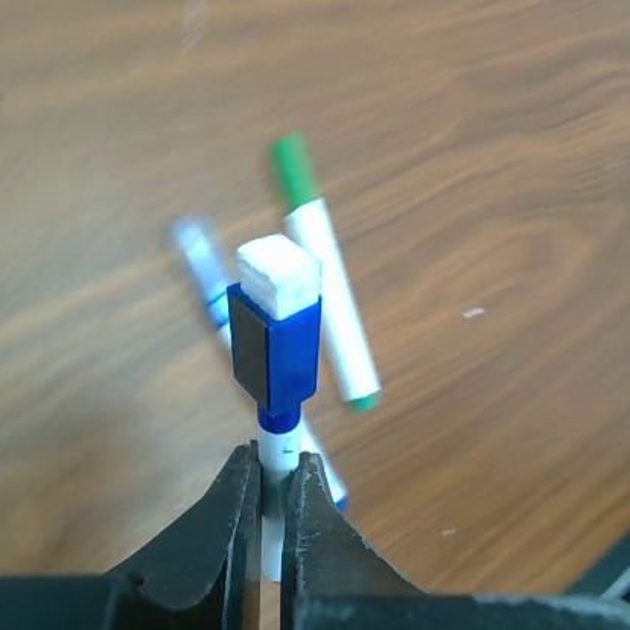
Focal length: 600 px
Q1. How far off is the small cap at column 289, row 152 from whoever took this picture? (in cm) Round it.
A1. Approximately 25 cm

